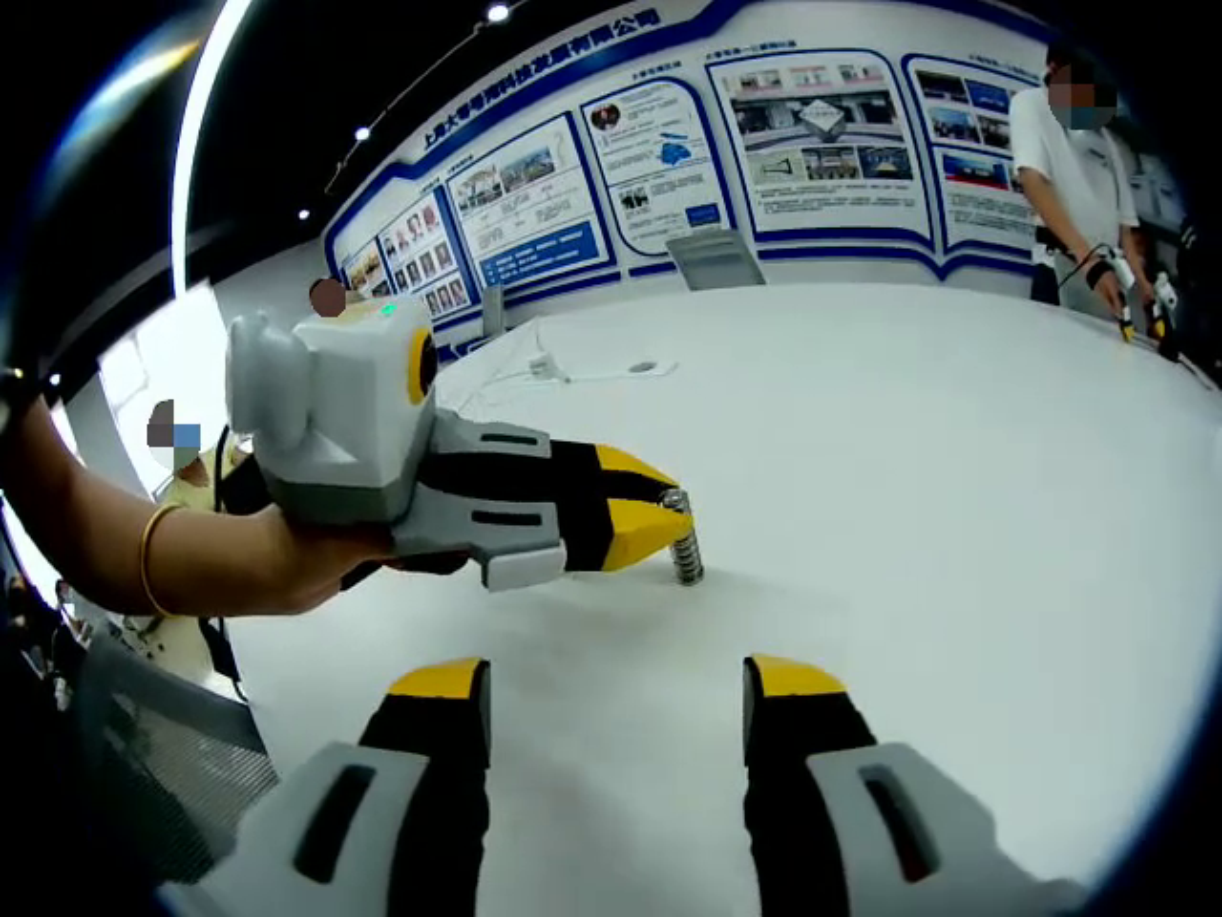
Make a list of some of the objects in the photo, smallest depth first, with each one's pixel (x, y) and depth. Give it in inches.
white power adapter: [545, 365]; 23.4 in
blue white poster board: [655, 157]; 65.3 in
blue white poster board: [526, 209]; 85.3 in
blue white poster board: [422, 255]; 108.2 in
blue white poster board: [365, 272]; 124.7 in

